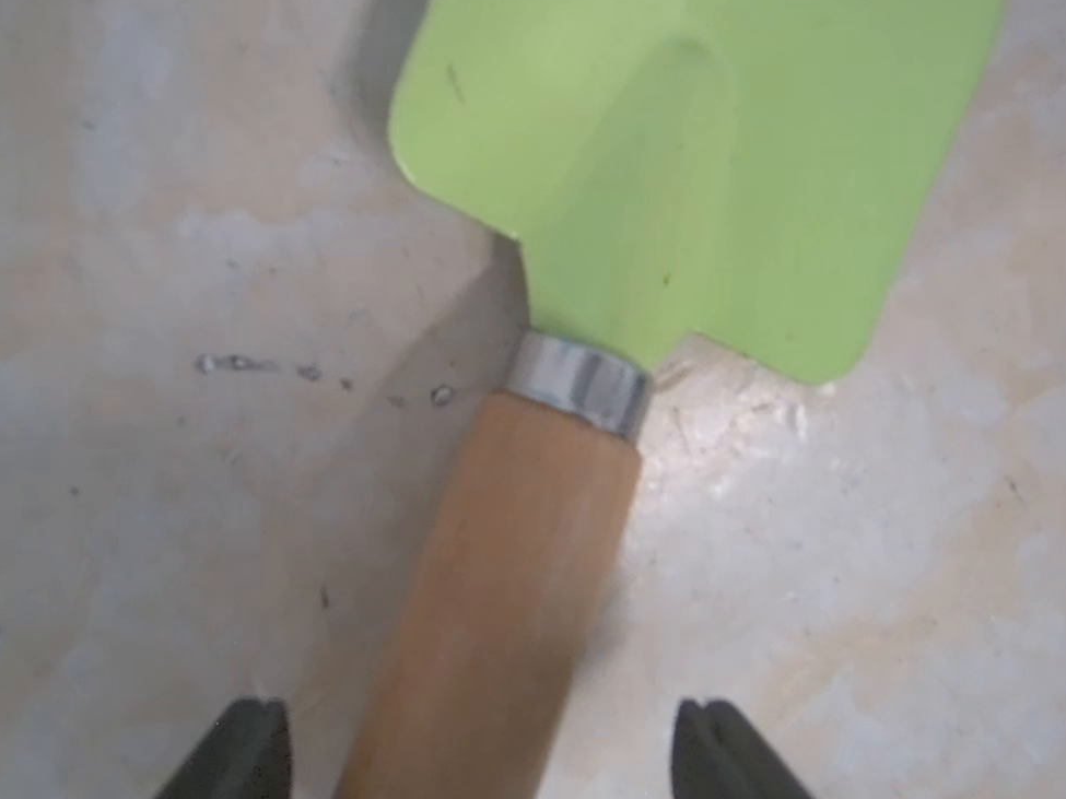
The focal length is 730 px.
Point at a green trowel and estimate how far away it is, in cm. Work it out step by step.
Pixel: (715, 8)
Edge pixels: (407, 174), (857, 356)
Size in pixels = √((857 - 407)² + (356 - 174)²) = 485 px
Actual size ≈ 6.3 cm
Depth = focal length · actual size / size in pixels = 730 · 6.3 / 485 = 9.5 cm
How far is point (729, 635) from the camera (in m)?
0.11
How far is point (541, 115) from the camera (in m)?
0.09
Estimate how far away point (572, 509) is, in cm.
8.5
